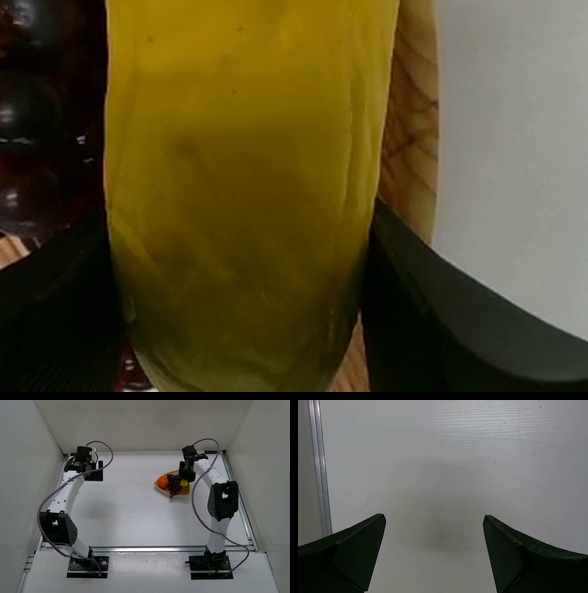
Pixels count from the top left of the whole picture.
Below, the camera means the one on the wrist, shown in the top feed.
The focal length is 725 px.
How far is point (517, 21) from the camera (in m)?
0.21
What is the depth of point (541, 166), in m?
0.23
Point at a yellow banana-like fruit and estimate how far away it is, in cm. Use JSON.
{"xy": [240, 43], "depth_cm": 9.7}
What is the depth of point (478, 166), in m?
0.23
